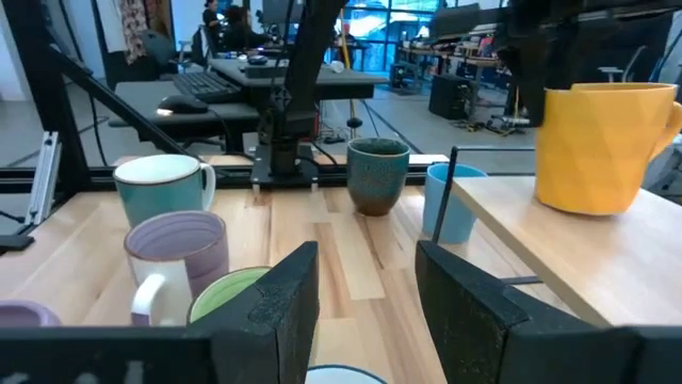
Seen from the camera, does the dark mug located at (370,166) have to move closer or farther to get over to the pale purple mug located at (176,244)?
[1] farther [2] closer

2

The blue mug located at (160,180) is the destination. Which way should the dark mug located at (370,166) be pushed: left or right?
[1] left [2] right

1

To put the white handle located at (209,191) where the dark mug located at (370,166) is, should it go right or left in the photo?
[1] right [2] left

1

Which horizontal direction does the dark mug located at (370,166) take toward the pale purple mug located at (176,244) in this image, right or left?
[1] right [2] left

2

Does the dark mug located at (370,166) have a width below 4.2 centimeters?
[1] Yes [2] No

2

Going by the picture alone, is the pale purple mug located at (176,244) up or down from the dark mug located at (370,166)? Choose one.
[1] up [2] down

2

